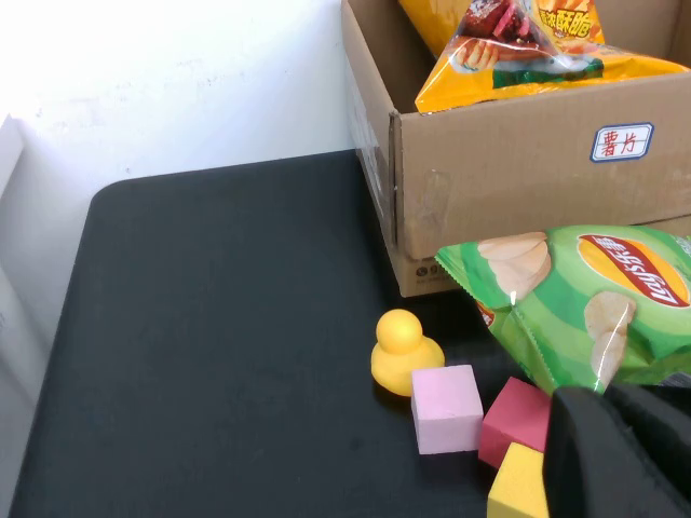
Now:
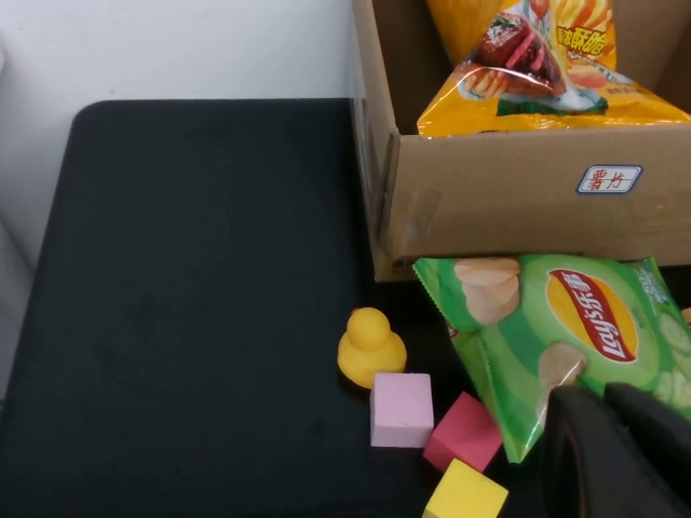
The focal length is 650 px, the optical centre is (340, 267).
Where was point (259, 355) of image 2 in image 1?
[288, 378]
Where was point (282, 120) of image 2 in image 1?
[291, 174]
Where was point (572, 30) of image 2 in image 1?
[555, 13]
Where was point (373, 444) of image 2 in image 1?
[421, 451]
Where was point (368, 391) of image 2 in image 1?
[408, 398]
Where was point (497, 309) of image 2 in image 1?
[530, 278]
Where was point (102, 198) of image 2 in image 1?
[120, 259]
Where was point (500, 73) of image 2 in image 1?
[489, 43]
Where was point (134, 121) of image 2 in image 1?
[149, 193]
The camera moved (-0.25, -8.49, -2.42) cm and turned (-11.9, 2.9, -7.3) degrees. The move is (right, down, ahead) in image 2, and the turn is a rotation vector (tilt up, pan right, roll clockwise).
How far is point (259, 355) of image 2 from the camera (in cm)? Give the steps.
Match in image 1: (288, 378)
Lens distortion: small
Corrected for the turn = (288, 378) rotated by (11.9, -2.9, 7.3) degrees = (251, 233)
Parallax in y = 233 - 355 = -122 px
Pixels from centre = 233 - 267 = -34 px
Depth = (focal length × move down - pixels from centre × move ahead) / parallax = (650 × (-8.49) - (-34) × (-2.42)) / (-122) = (-5518.5 - 82.28) / (-122) = -5600.78 / (-122) = 45.9 cm
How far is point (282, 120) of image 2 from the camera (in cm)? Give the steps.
Match in image 1: (291, 174)
Lens distortion: small
Corrected for the turn = (291, 174) rotated by (11.9, -2.9, 7.3) degrees = (276, 21)
Parallax in y = 21 - 120 = -99 px
Pixels from centre = 21 - 267 = -246 px
Depth = (focal length × move down - pixels from centre × move ahead) / parallax = (650 × (-8.49) - (-246) × (-2.42)) / (-99) = (-5518.5 - 595.32) / (-99) = -6113.82 / (-99) = 61.8 cm
